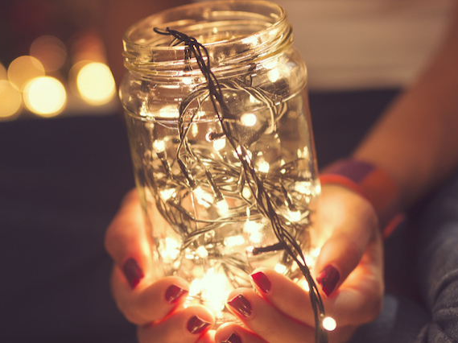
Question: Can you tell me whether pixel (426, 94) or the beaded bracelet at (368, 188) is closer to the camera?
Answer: The beaded bracelet at (368, 188).

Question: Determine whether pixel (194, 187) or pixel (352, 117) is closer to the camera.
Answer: Pixel (194, 187).

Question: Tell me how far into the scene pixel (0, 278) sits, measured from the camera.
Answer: About 49.8 centimetres.

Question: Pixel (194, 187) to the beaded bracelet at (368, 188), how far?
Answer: About 15.2 centimetres.

